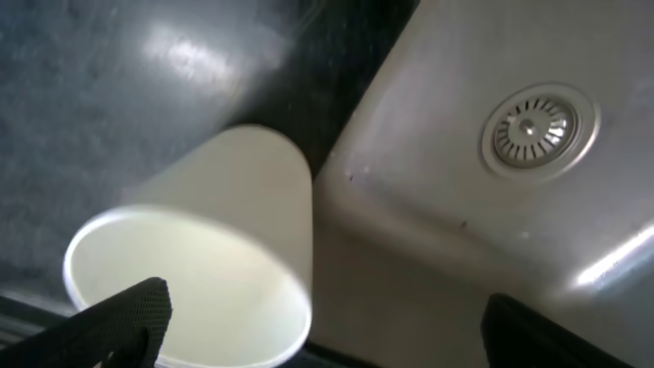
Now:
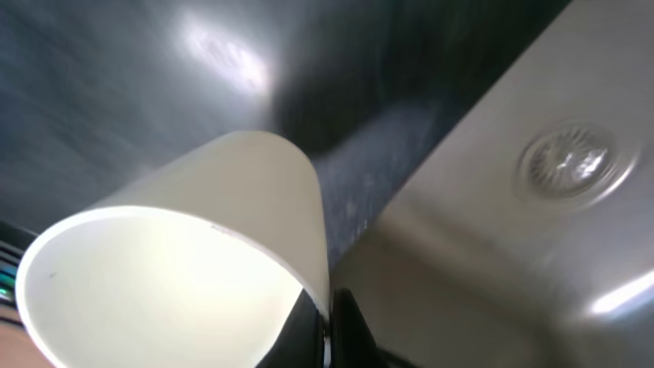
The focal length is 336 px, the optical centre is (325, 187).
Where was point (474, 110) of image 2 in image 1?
[393, 52]
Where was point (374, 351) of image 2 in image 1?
on the gripper
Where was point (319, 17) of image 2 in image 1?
out of view
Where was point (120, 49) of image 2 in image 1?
out of view
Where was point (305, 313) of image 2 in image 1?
on the gripper
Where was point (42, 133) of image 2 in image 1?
out of view
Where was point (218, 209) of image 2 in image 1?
on the gripper
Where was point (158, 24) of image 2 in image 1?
out of view
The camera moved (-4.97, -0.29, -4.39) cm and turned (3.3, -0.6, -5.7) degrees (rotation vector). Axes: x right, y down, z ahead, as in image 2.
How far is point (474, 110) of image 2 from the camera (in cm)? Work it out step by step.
In image 1: (393, 52)
Lens distortion: small
With the camera's turn undone = (393, 52) rotated by (-3.3, 0.6, 5.7) degrees = (407, 81)
Shift in x = 407 − 474 = -67 px
Pixels from centre = 407 − 325 = 82 px
Depth = (focal length × move right − pixels from centre × move ahead) / shift = (336 × (-4.97) − 82 × (-4.39)) / (-67) = (-1669.92 − (-359.98)) / (-67) = -1309.94 / (-67) = 19.6 cm
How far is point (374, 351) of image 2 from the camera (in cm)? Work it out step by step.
In image 1: it moves with the camera, so can't triangulate
Depth by eye ≈ 6.6 cm
